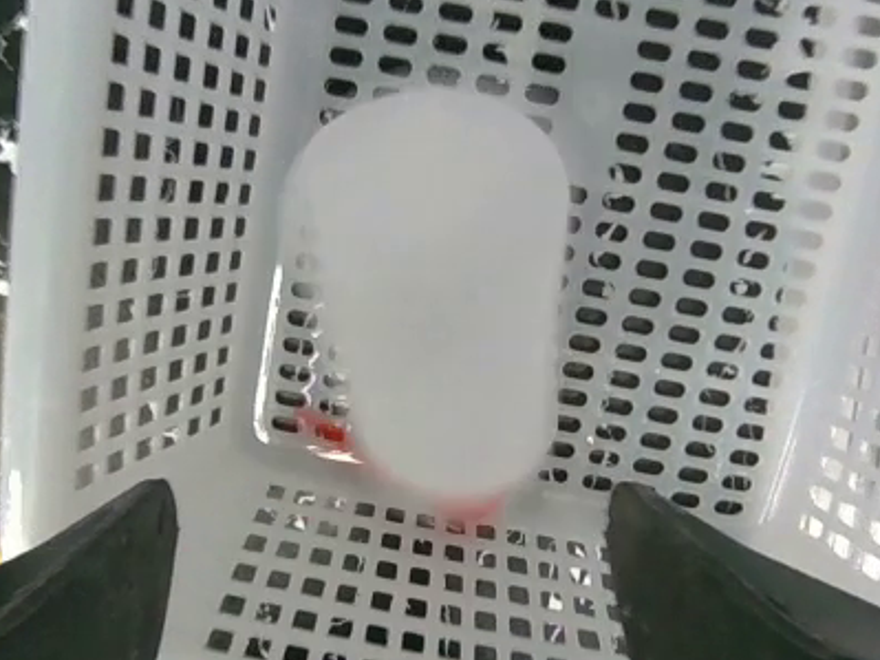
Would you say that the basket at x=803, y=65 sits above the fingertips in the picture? Yes.
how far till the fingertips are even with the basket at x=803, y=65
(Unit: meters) 0.169 m ahead.
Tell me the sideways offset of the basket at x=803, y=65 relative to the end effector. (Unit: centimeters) Looks like 13.0 cm to the right.
